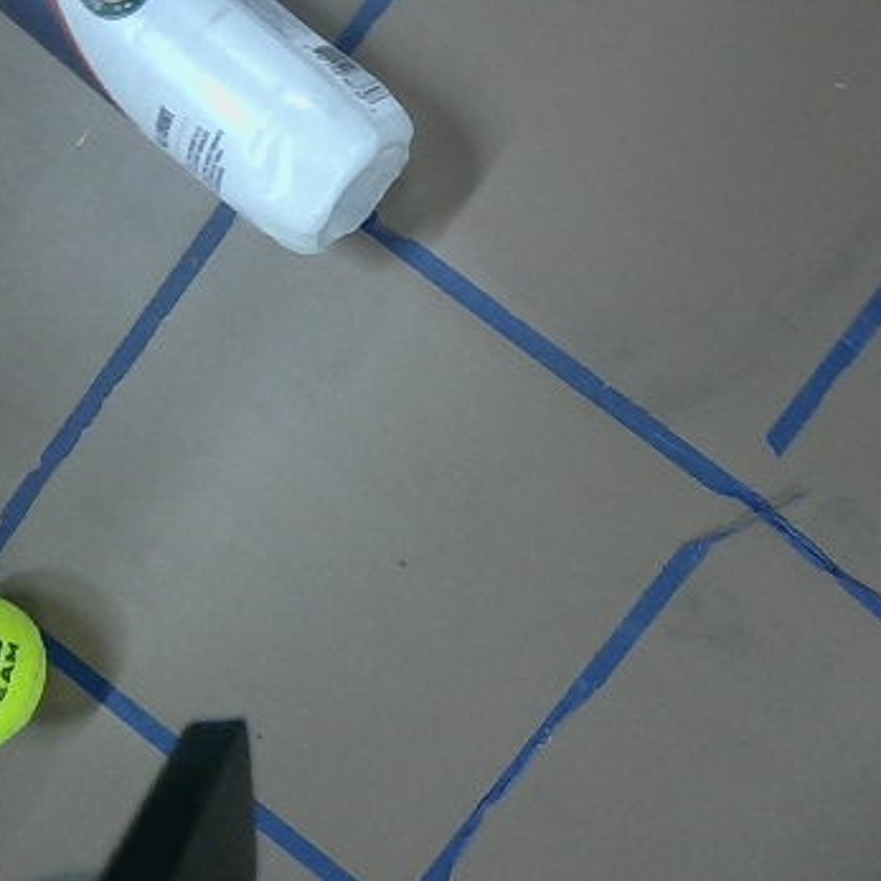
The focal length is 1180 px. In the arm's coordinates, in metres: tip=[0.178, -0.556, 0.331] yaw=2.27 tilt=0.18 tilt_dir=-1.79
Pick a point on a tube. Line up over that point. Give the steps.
Tube: at (156, 46)
Where the gripper would land: (642, 483)
Offset right in the image ≈ -0.170 m
Offset up in the image ≈ 0.171 m
Image right, in the arm's axes = (cos(yaw), sin(yaw)) = (cos(2.27), sin(2.27)) = (-0.644, 0.765)
Image up, in the arm's axes = (-sin(yaw), cos(yaw)) = (-0.765, -0.644)
Move = offset right × image right + offset up × image up = -0.170 × (-0.644, 0.765) + 0.171 × (-0.765, -0.644) = (-0.021, -0.240) m
New position = tip + move = (0.178, -0.556) + (-0.021, -0.240) = (0.157, -0.796) m
Distance to move = √((-0.021)² + (-0.240)²) = 0.241 m
Lined up already (within 0.02 m)? 0.241 ≥ 0.02, so no
